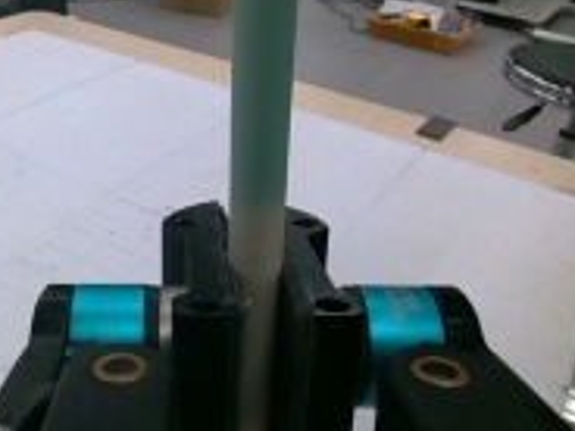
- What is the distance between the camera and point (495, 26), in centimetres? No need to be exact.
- 328 centimetres.
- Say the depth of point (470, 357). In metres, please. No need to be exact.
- 0.08 metres.
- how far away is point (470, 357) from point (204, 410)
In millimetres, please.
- 30 millimetres.
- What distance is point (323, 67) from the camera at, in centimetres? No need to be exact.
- 255 centimetres.
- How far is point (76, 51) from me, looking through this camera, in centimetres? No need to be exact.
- 58 centimetres.
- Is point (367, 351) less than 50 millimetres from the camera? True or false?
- False.
